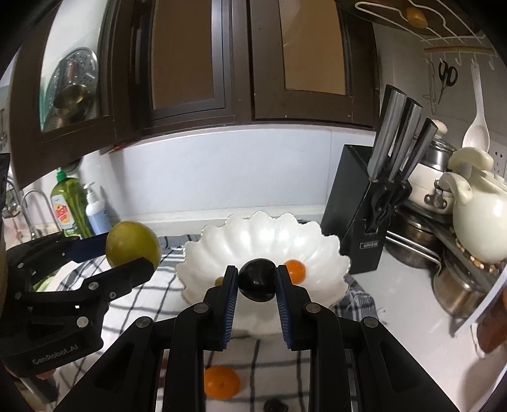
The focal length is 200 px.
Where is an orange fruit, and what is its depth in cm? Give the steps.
Pixel: (296, 269)
Opposite edges: (291, 259), (301, 282)
Apparent size = sqrt((301 - 291)^2 + (282 - 259)^2) = 25 px
Actual size: about 4.3 cm
Depth = focal length * actual size / apparent size = 200 * 4.3 / 25 = 34.4 cm
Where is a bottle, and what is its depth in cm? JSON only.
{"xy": [97, 215], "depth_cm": 39.6}
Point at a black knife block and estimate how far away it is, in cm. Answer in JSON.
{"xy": [347, 213], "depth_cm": 31.4}
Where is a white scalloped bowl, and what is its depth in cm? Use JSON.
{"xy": [280, 239], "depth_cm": 41.2}
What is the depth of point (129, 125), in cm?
38.2
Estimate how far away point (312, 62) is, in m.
0.37
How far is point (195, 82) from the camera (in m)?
0.44
